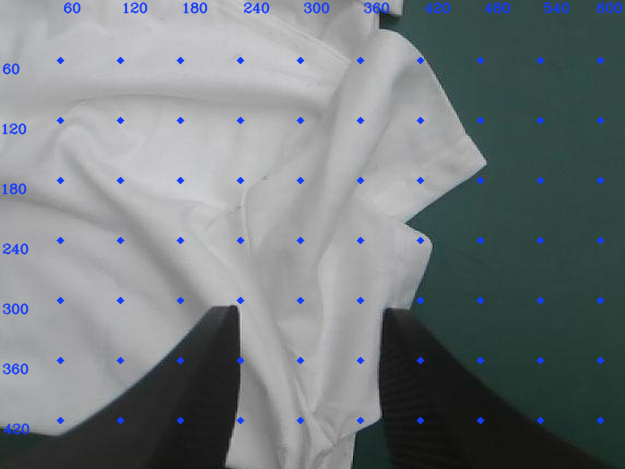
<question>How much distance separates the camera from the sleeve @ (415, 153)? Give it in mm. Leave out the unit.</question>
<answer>292</answer>
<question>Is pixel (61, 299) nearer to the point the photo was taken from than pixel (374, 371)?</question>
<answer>No</answer>
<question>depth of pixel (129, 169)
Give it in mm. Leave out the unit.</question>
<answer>296</answer>
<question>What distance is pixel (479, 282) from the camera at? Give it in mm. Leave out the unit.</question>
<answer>294</answer>
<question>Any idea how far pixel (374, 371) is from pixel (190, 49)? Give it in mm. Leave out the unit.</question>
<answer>198</answer>
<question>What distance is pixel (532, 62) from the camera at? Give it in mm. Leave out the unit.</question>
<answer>289</answer>
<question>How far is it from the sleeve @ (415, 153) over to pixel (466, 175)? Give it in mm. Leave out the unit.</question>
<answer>29</answer>
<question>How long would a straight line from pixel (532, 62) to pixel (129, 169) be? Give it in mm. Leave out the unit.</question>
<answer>226</answer>
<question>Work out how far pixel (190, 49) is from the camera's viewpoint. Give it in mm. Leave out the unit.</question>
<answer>296</answer>
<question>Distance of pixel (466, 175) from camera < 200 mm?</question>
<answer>No</answer>
